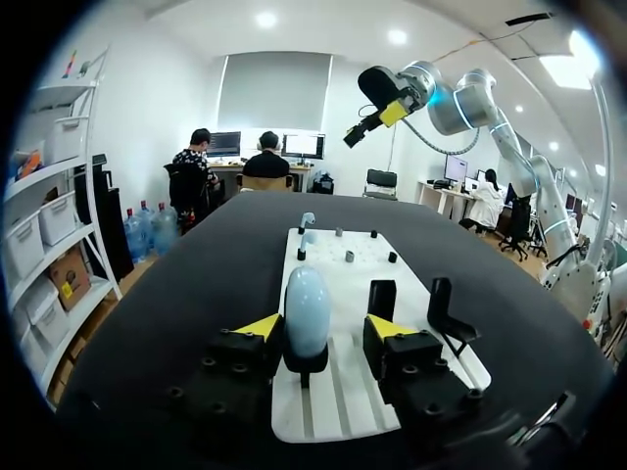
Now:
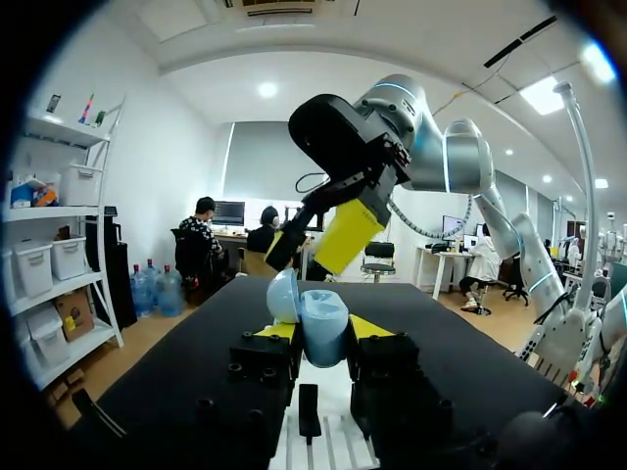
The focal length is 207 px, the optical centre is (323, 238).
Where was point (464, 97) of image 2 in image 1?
[480, 46]
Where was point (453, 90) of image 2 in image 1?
[468, 37]
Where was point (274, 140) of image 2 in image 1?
[272, 70]
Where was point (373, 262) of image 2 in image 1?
[375, 191]
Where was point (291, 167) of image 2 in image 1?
[290, 96]
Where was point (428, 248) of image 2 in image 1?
[430, 183]
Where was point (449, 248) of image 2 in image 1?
[451, 186]
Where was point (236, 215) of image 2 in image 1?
[232, 146]
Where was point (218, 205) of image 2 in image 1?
[213, 137]
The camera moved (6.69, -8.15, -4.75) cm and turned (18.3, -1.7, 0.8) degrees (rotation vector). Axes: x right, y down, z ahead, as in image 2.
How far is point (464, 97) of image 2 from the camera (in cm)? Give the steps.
Same point in image 1: (480, 46)
Lens distortion: too large to triangulate
Depth ≈ 137.0 cm
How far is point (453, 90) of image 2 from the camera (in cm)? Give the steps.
Same point in image 1: (468, 37)
Lens distortion: too large to triangulate
Depth ≈ 134.5 cm
